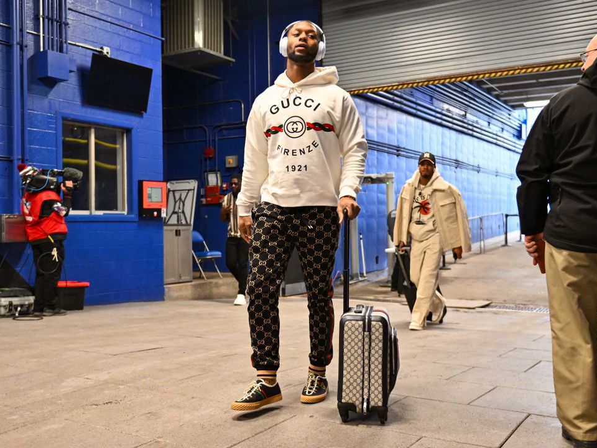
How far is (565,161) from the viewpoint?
2.59 metres

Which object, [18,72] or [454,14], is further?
[454,14]

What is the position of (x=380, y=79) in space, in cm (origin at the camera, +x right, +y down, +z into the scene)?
(141, -245, 1089)

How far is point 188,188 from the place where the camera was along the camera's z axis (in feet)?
40.6

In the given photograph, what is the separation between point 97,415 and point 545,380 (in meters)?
2.52

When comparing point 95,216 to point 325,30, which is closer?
point 95,216

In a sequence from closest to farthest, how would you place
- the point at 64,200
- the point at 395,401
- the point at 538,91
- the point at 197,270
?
the point at 395,401, the point at 64,200, the point at 197,270, the point at 538,91

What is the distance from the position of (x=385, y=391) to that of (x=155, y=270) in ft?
23.7

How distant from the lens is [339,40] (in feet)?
37.0

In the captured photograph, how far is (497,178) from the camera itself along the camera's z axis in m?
22.8

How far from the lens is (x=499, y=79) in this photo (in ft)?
60.1

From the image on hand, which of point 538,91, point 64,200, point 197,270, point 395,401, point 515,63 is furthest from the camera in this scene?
point 538,91

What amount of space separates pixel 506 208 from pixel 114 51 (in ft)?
61.0

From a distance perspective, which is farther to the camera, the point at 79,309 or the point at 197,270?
the point at 197,270

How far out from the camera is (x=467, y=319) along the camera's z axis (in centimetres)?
723

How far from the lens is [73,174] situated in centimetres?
763

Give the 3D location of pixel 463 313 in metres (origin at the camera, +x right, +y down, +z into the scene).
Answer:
(2.03, 1.11, 7.84)

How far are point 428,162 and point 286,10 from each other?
6691mm

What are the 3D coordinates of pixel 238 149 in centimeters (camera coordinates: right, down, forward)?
(-113, -140, 1209)

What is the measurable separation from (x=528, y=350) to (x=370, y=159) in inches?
333

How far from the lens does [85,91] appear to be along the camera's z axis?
28.4 ft

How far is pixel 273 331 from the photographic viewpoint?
10.2 feet

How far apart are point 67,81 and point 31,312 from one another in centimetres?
308
